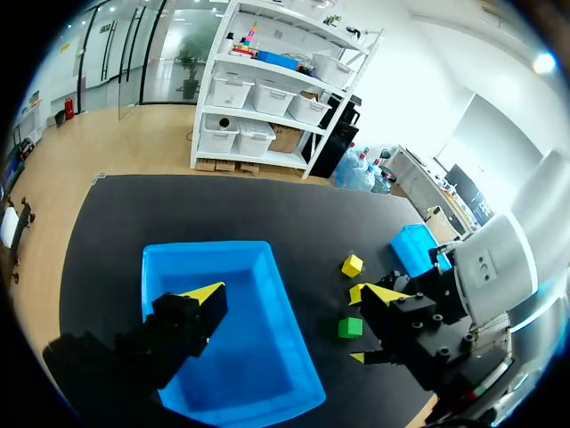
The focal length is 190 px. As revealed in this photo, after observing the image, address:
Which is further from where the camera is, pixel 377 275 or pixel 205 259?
pixel 377 275

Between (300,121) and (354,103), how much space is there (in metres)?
0.611

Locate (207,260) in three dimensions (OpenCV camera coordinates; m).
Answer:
(-0.117, 0.058, 0.232)

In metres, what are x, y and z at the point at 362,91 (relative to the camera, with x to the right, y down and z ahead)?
(0.844, -1.539, 1.792)

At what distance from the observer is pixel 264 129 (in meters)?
1.433

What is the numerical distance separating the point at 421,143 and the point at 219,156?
10.751ft

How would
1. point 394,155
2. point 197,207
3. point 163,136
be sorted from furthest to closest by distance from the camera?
point 394,155 > point 163,136 > point 197,207

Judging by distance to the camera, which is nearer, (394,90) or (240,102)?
(240,102)

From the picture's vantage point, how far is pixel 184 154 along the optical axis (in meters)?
1.461

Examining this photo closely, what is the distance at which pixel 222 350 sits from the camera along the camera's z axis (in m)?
0.190

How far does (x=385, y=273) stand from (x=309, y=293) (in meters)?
0.224

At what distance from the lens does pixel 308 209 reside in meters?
0.448

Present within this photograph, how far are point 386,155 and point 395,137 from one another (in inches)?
15.14

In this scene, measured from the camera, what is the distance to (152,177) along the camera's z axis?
1.051 ft

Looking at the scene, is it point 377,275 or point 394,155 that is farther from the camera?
point 394,155

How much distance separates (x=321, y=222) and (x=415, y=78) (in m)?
2.861

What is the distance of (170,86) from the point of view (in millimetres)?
1776

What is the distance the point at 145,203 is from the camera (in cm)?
27.7

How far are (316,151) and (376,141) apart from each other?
135.7 cm

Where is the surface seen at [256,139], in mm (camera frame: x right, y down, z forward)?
(-294, -627, 1394)

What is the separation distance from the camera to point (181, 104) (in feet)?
6.916

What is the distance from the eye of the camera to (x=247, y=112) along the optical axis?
3.925 feet

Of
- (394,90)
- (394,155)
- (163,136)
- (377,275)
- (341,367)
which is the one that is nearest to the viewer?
(341,367)
